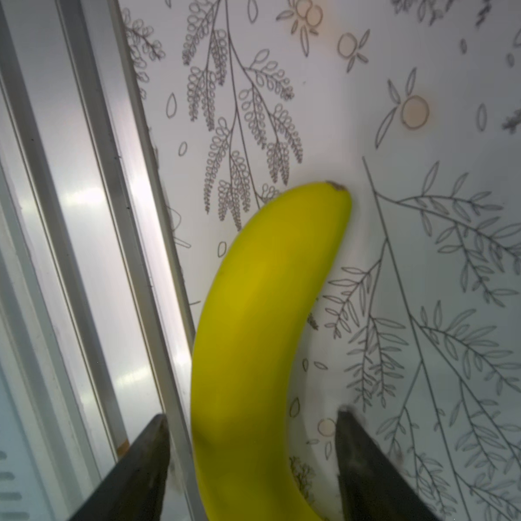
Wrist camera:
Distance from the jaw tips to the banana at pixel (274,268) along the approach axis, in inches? 0.6
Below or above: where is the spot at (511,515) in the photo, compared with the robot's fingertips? Below.
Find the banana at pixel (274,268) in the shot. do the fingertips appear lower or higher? Lower.
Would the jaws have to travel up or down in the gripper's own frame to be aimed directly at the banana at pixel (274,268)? up
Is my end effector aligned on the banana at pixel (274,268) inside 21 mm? No.
